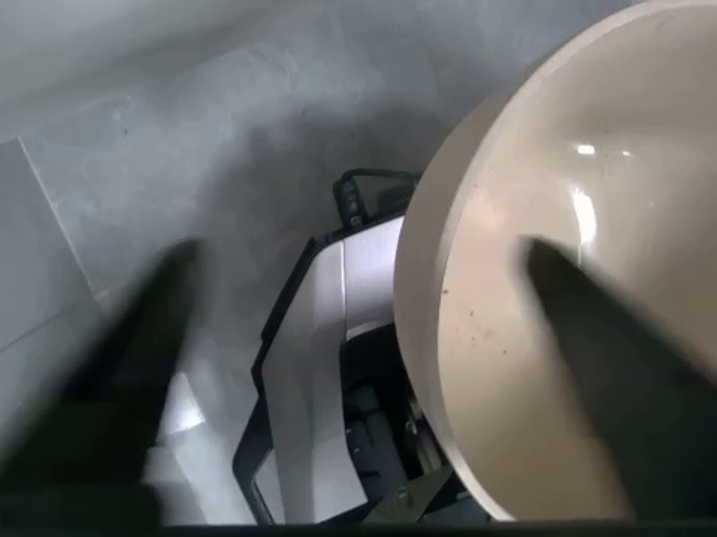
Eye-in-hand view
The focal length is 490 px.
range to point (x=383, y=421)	54.8 cm.
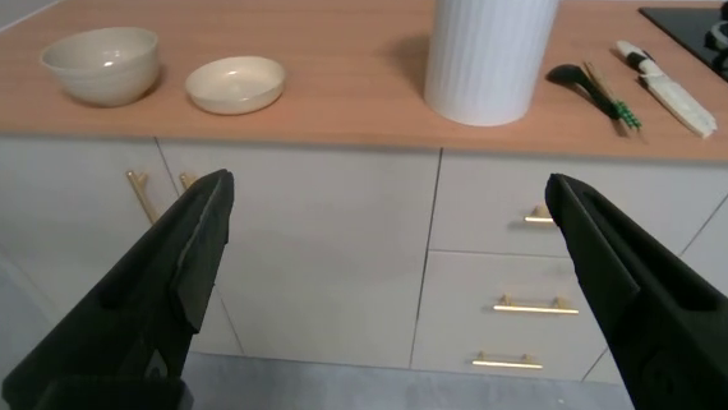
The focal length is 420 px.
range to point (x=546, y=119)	53.8 cm.
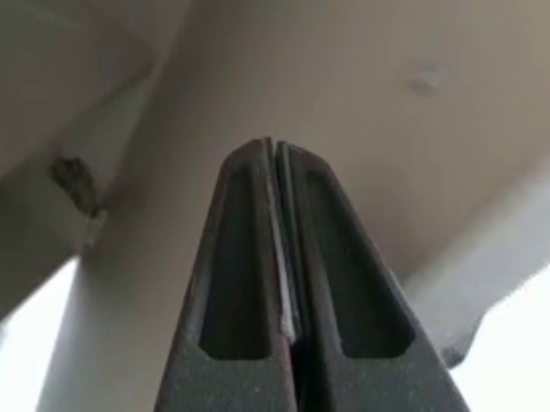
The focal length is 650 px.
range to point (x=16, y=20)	46.9 cm.
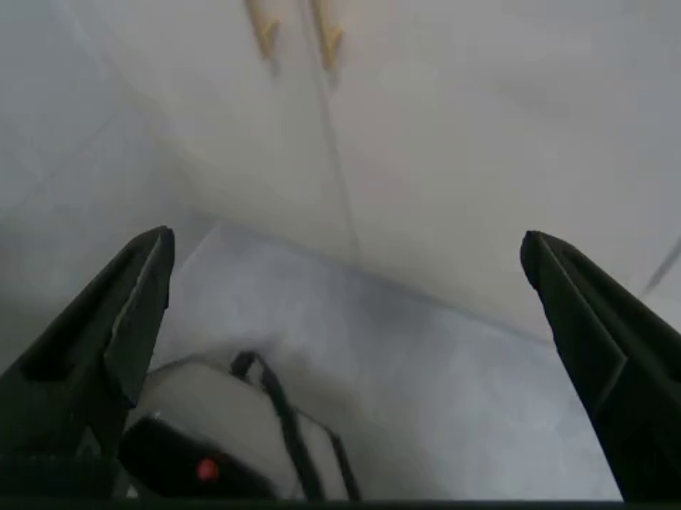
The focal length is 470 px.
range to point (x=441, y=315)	86.5 cm.
